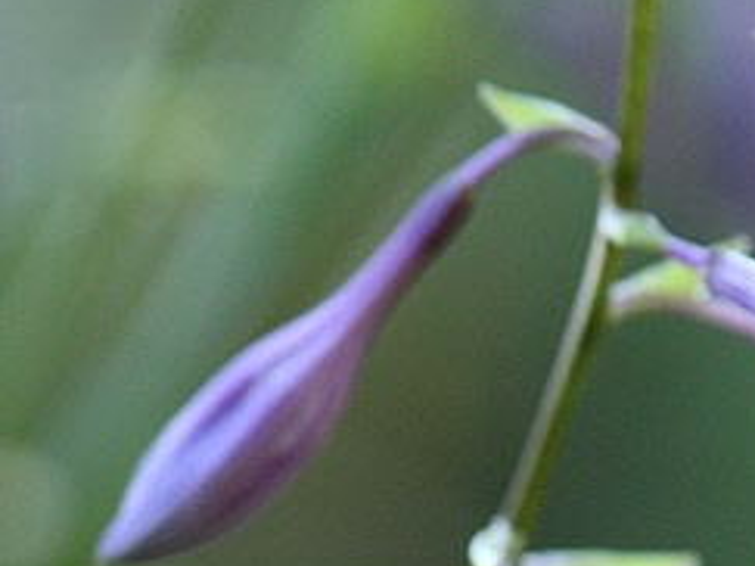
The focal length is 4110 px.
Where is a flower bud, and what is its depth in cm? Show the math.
Pixel: (296, 377)
Edge pixels: (116, 558), (588, 122)
Span in the image = √((588 − 116)² + (558 − 122)²) = 643 px
Real span ≈ 3.5 cm
Depth = focal length × real span ÷ span in the image = 4110 × 3.5 ÷ 643 = 22.4 cm
